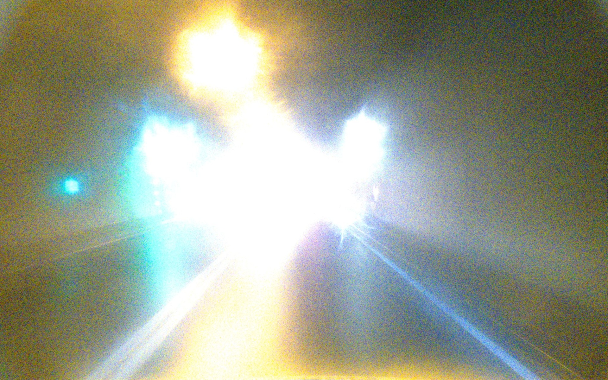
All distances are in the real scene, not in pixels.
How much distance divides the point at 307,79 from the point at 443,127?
21.1 ft

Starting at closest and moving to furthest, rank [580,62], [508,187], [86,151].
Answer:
[580,62]
[508,187]
[86,151]

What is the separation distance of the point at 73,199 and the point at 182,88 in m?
5.53

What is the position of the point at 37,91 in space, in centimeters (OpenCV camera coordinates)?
(-680, -226, 1279)

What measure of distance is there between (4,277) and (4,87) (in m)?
4.81

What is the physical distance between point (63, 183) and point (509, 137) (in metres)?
12.2

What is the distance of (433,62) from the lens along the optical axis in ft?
40.5

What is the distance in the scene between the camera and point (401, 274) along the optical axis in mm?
9253

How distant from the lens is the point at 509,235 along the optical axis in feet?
29.3

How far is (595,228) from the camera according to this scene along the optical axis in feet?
20.9

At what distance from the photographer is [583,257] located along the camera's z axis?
21.3 ft

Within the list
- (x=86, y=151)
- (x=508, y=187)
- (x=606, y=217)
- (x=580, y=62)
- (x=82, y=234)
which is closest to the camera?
(x=606, y=217)

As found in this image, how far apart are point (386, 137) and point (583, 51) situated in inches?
557

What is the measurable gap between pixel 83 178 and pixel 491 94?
41.1 ft

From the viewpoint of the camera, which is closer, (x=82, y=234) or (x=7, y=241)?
(x=7, y=241)

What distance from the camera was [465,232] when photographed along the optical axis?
11.0m

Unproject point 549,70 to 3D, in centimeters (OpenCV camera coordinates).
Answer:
(347, -161, 738)

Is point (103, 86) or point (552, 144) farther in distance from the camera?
point (103, 86)

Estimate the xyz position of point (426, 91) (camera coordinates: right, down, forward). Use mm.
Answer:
(3106, -2388, 13505)

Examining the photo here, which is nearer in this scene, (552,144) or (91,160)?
(552,144)

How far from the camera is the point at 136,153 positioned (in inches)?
850

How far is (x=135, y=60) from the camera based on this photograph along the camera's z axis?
1450 cm

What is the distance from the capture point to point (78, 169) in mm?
15730
